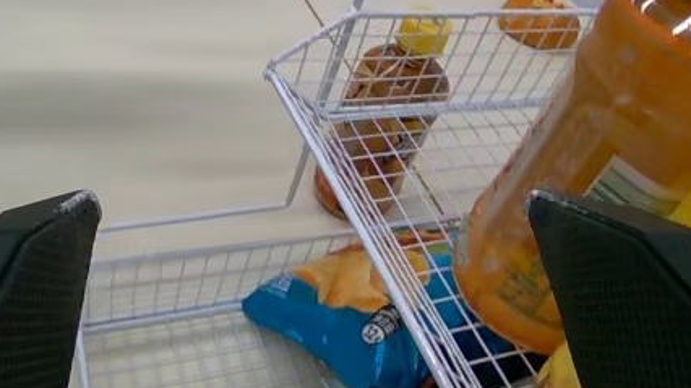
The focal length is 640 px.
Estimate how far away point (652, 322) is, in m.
0.07
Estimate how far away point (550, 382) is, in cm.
18.2
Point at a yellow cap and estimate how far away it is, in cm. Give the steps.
Location: (422, 36)
Opposite edges: (397, 34), (446, 39)
Apparent size = √((446 − 397)² + (39 − 34)²) = 49 px
True size ≈ 2.8 cm
Distance = focal length × true size ÷ apparent size = 640 × 2.8 ÷ 49 = 36.6 cm
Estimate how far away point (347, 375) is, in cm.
27.2
